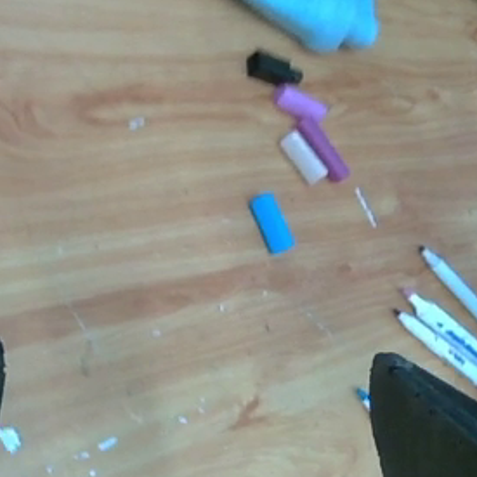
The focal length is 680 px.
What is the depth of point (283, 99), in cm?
38.2
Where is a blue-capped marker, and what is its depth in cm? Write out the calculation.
Pixel: (264, 205)
Edge pixels: (259, 195), (283, 250)
Apparent size = √((283 − 259)² + (250 − 195)²) = 60 px
True size ≈ 3.1 cm
Depth = focal length × true size ÷ apparent size = 680 × 3.1 ÷ 60 = 35.1 cm
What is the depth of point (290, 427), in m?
0.331
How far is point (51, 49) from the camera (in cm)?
31.4
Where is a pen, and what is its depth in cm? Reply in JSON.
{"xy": [437, 262], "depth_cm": 42.1}
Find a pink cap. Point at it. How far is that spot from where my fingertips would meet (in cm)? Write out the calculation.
Where the fingertips would meet: pixel (184, 361), depth ≈ 14.9 cm
Pink cap: pixel (290, 98), depth ≈ 38.2 cm
Ahead = object depth − fingertip depth = 38.2 − 14.9 = 23.3 cm
Right of the fingertips ≈ 5.9 cm
Down from the fingertips ≈ -11.9 cm
Distance = √(ahead² + right² + down²) = √(23.3² + 5.9² + (-11.9)²) = 26.8 cm
